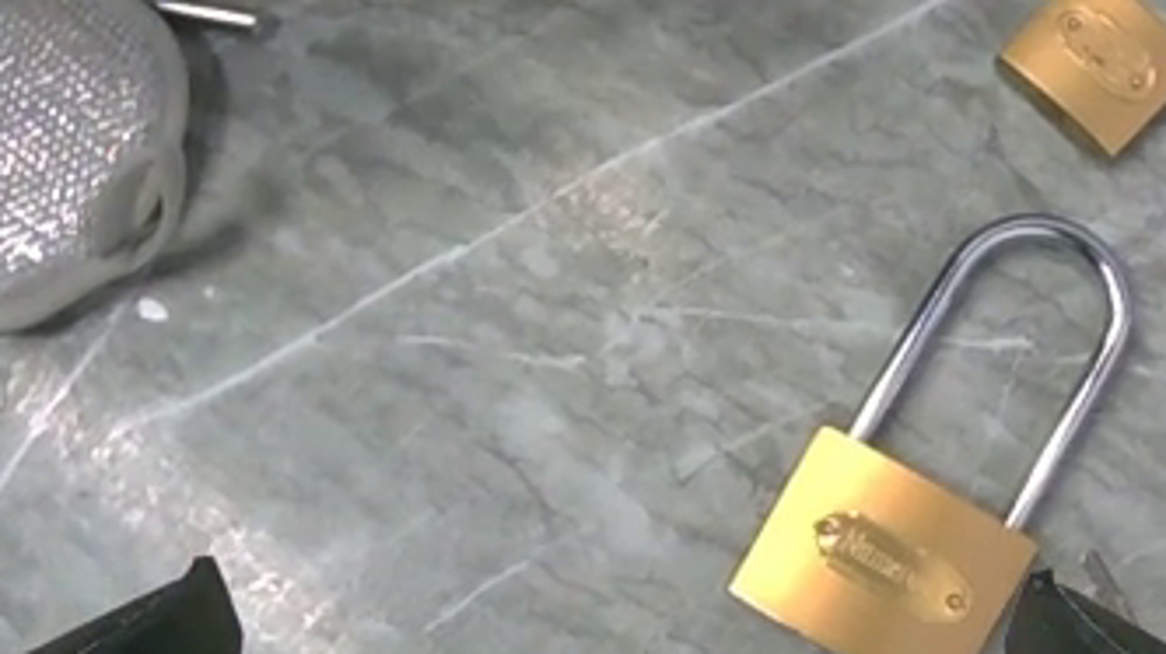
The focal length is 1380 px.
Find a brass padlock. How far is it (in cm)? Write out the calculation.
Pixel: (873, 561)
Endpoints: (836, 651), (1078, 229)
Size in the image = √((1078 - 836)² + (651 - 229)²) = 486 px
True size ≈ 11.2 cm
Distance from the camera = focal length × true size / size in the image = 1380 × 11.2 / 486 = 31.8 cm
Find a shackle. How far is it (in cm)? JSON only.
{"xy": [1024, 229], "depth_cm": 31.9}
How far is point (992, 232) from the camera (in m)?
0.32
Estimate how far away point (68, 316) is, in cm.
34.5
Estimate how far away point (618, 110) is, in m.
0.34
